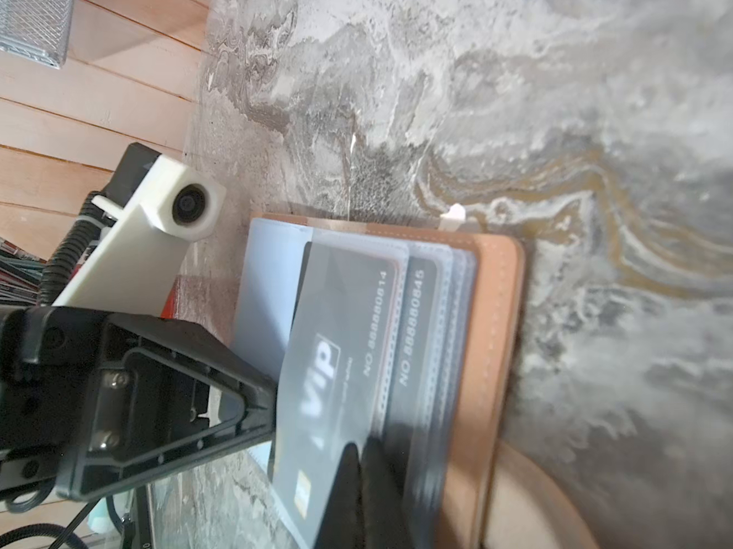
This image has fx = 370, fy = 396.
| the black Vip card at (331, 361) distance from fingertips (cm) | 2.9 |
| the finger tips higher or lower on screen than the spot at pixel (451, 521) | higher |
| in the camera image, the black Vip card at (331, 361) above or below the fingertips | above |
